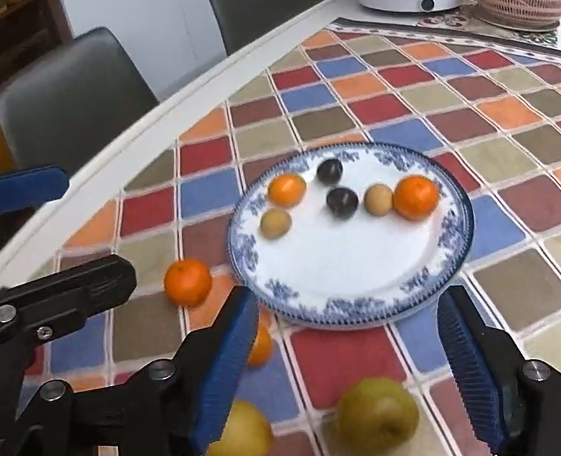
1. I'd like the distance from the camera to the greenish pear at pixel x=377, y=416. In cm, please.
19.3 cm.
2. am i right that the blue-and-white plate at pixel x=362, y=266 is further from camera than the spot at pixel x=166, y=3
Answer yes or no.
No.
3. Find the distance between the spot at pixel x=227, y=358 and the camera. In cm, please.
9.5 cm.
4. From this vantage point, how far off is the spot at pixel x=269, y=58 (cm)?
65.6 cm.
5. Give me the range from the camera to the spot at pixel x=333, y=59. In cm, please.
60.3 cm.
